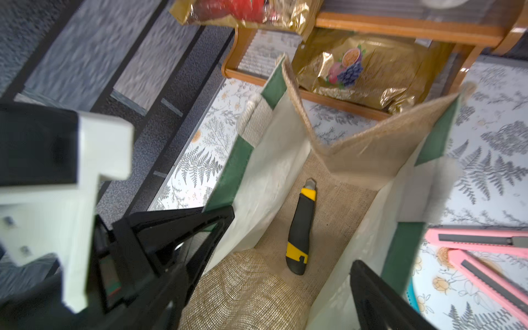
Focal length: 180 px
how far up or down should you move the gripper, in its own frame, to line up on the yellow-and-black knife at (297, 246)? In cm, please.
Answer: down 17.5 cm
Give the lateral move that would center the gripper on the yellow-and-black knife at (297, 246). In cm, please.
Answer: right 5.3 cm
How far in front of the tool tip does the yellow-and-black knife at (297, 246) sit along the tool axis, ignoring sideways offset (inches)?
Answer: around 6.7 in
